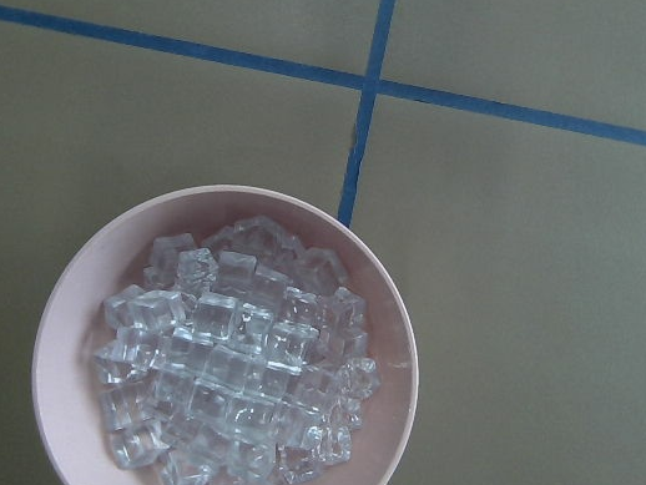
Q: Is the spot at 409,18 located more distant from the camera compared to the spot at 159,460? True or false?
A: true
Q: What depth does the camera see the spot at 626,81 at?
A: 40.8 centimetres
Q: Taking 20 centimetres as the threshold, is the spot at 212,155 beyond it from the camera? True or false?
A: true
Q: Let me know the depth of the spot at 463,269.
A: 40.1 centimetres
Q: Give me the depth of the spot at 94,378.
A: 34.8 centimetres
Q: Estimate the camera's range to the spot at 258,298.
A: 35.0 centimetres
